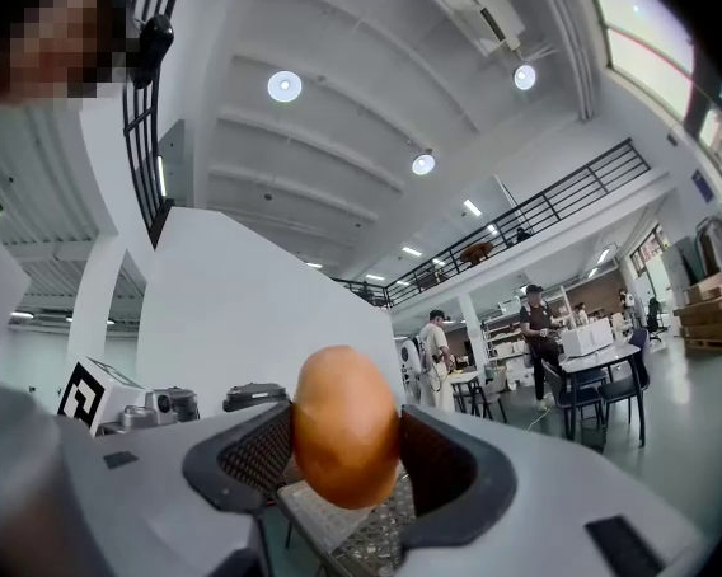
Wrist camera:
### Please give distance of the spot at pixel 251,209 from the spot at pixel 514,394.
[1] 1.6 metres
[2] 7.2 metres
[3] 4.3 metres
[4] 2.6 metres
2

### Please give distance of the spot at pixel 510,192 from the spot at pixel 331,292.
[1] 20.7 metres
[2] 5.0 metres
[3] 10.2 metres
2

### Please give distance of the spot at pixel 476,163 from the spot at pixel 290,356.
[1] 9.4 metres
[2] 15.6 metres
[3] 5.6 metres
3

### Report the depth value at the spot at pixel 331,292.
[1] 2.9 metres
[2] 0.6 metres
[3] 0.3 metres
[4] 1.3 metres
1

### Depth estimate for the spot at pixel 476,163, please.
[1] 3.9 metres
[2] 2.4 metres
1

### Along the viewing direction, how far away is the spot at pixel 251,209?
[1] 10.0 metres
[2] 2.1 metres
[3] 21.7 metres
[4] 4.6 metres
4

